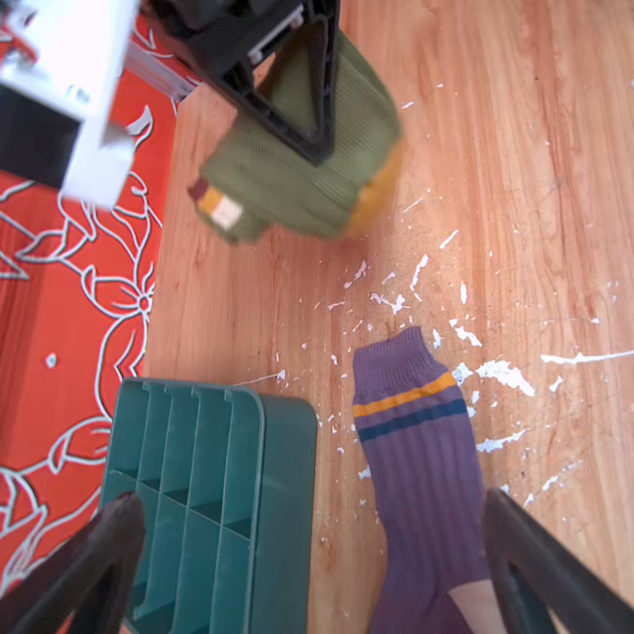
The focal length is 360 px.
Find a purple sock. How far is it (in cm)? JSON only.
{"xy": [414, 428], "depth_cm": 28.4}
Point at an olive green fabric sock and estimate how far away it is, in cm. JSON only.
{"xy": [259, 186], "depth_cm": 18.9}
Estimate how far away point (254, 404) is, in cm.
32.3
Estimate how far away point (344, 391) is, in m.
0.346
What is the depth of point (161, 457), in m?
0.454
